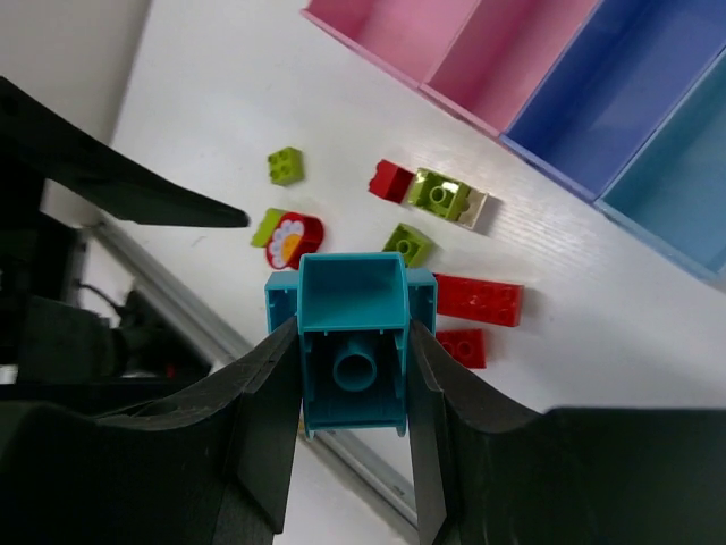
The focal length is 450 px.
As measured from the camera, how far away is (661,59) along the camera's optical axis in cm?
30.6

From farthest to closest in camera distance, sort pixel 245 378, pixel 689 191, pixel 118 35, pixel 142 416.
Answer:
pixel 118 35 → pixel 689 191 → pixel 245 378 → pixel 142 416

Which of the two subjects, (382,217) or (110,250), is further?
(110,250)

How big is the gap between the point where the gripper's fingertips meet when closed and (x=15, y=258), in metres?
0.158

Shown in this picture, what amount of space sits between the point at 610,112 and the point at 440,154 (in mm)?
135

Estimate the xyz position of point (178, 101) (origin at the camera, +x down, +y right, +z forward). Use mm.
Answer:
(-227, -263, 597)

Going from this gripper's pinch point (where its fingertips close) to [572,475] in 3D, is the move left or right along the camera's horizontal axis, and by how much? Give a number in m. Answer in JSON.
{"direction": "right", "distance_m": 0.020}

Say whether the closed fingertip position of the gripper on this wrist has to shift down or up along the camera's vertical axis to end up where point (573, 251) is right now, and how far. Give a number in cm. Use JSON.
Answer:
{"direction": "up", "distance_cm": 3.3}

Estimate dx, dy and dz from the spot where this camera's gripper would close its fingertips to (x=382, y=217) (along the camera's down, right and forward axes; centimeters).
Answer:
(-6.8, 1.5, 27.6)

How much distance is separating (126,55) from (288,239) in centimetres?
46.0

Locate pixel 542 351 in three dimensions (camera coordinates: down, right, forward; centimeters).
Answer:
(6.4, 13.2, 34.6)

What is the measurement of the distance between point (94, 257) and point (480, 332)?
629mm

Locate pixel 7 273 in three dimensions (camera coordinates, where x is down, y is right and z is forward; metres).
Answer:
(0.002, -0.161, 0.193)

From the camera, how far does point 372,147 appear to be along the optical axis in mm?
432

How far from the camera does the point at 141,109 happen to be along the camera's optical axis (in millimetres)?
644

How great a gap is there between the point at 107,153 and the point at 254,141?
33.2 centimetres

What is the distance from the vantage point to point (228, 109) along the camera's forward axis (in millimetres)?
543

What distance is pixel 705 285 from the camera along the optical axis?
29.2 centimetres

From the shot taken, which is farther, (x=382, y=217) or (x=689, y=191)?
(x=382, y=217)

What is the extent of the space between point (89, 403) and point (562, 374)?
30.5cm

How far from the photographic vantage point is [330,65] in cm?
46.1

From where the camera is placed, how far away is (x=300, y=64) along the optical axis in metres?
0.484

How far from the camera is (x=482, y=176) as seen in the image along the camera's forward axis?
14.73 inches

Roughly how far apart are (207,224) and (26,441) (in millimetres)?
225

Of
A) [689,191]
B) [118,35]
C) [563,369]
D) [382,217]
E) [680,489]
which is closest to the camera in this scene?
[680,489]

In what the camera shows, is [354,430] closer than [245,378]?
No

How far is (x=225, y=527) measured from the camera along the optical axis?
0.074 meters
